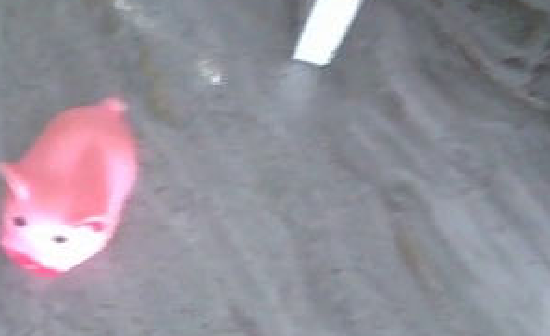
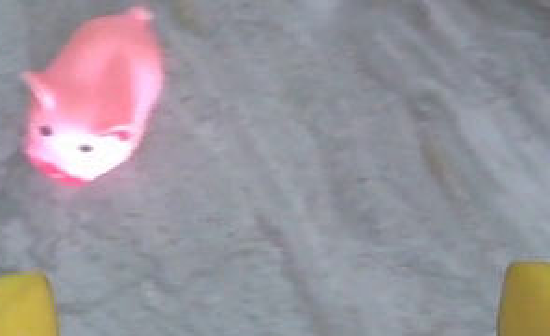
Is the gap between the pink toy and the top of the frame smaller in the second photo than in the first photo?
yes
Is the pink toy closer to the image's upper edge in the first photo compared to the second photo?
no
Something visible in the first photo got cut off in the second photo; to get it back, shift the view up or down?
up
